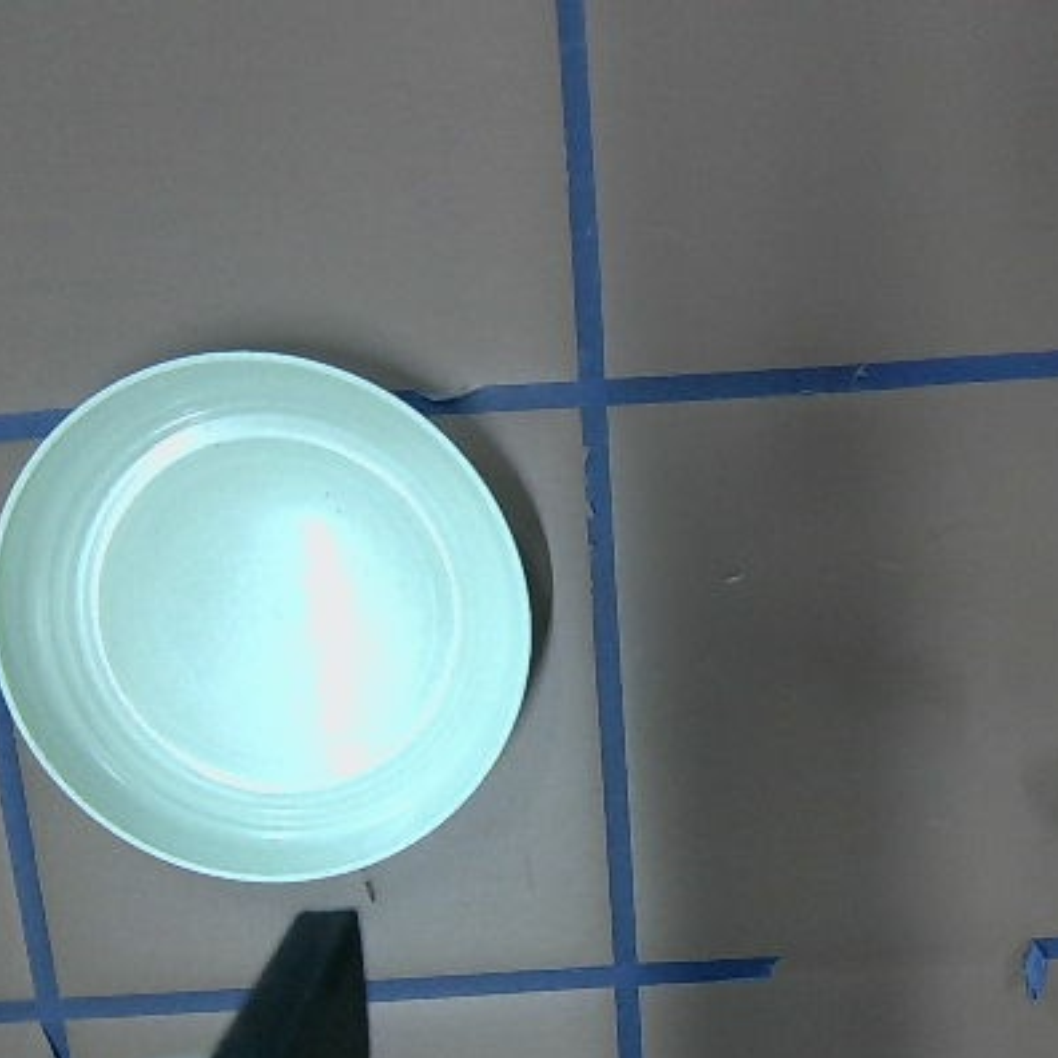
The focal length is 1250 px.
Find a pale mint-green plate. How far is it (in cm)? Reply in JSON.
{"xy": [260, 602], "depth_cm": 47.5}
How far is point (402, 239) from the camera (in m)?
0.452
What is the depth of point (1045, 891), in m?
0.512
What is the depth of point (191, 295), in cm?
45.4
